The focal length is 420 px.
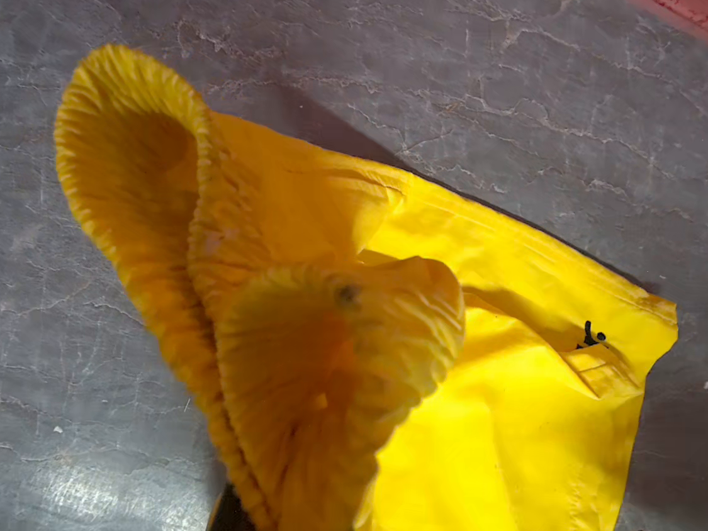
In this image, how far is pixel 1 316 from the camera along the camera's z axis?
0.838 feet

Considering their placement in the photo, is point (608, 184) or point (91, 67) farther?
point (608, 184)

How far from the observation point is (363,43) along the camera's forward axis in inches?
13.42

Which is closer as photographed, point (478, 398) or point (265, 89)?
point (265, 89)

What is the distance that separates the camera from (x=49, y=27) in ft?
0.858

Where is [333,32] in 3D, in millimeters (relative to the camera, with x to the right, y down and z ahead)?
(-18, -176, 332)

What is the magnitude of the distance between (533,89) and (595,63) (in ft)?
0.225

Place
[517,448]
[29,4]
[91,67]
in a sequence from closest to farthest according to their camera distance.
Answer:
1. [91,67]
2. [29,4]
3. [517,448]

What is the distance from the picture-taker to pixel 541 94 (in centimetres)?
39.4

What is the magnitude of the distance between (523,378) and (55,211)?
1.214 feet

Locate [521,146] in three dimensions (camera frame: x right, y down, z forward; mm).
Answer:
(138, -96, 387)

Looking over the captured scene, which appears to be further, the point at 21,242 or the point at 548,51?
the point at 548,51

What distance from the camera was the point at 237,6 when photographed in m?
0.307

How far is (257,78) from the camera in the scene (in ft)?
1.025

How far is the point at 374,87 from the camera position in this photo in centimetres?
34.4

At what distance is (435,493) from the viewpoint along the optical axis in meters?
0.344

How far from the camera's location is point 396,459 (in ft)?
1.090

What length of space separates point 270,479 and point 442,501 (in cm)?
30.6

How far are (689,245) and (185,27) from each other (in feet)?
1.549

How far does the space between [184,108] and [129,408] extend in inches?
10.13

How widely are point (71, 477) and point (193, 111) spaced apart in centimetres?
29.1

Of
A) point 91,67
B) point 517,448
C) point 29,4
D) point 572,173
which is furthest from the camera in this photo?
point 572,173

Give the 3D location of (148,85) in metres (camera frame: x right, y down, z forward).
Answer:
(-0.050, -0.041, 0.094)
